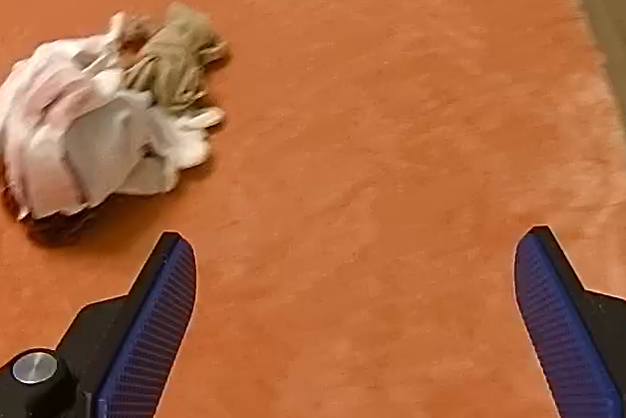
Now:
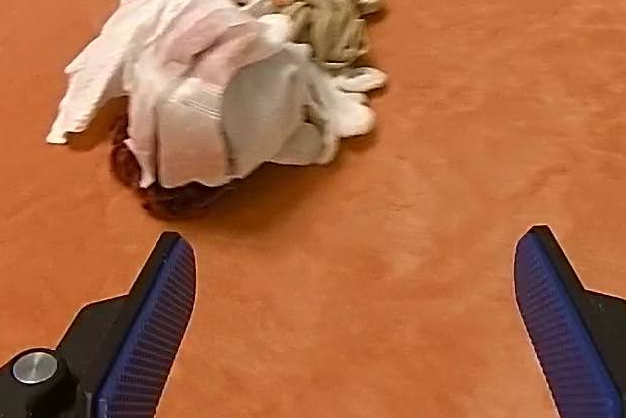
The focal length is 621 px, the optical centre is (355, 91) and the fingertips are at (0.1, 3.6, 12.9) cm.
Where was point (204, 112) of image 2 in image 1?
[51, 154]
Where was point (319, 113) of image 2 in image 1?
[160, 150]
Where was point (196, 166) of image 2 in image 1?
[55, 198]
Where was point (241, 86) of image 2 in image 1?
[81, 131]
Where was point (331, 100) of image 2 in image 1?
[174, 138]
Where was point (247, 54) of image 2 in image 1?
[83, 104]
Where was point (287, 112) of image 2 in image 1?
[124, 150]
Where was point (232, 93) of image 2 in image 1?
[73, 137]
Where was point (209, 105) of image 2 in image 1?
[54, 148]
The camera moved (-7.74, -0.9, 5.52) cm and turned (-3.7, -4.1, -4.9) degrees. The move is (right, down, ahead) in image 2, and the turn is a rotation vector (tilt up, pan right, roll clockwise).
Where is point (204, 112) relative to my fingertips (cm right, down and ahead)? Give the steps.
Match in image 1: (51, 154)
Lens distortion: too large to triangulate
Depth: about 26.5 cm
Right of the camera: about -6.6 cm
Down from the camera: about 0.9 cm
Offset = (right, down, depth) - fingertips = (-6.6, 0.9, 26.5) - (0.1, 3.6, 12.9) = (-6.7, -2.7, 13.6) cm
Between the fingers? no
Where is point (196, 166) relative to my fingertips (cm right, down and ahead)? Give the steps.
Match in image 1: (55, 198)
Lens distortion: too large to triangulate
Depth: about 28.1 cm
Right of the camera: about -7.4 cm
Down from the camera: about 3.5 cm
Offset = (right, down, depth) - fingertips = (-7.4, 3.5, 28.1) - (0.1, 3.6, 12.9) = (-7.5, -0.1, 15.2) cm
Between the fingers? no
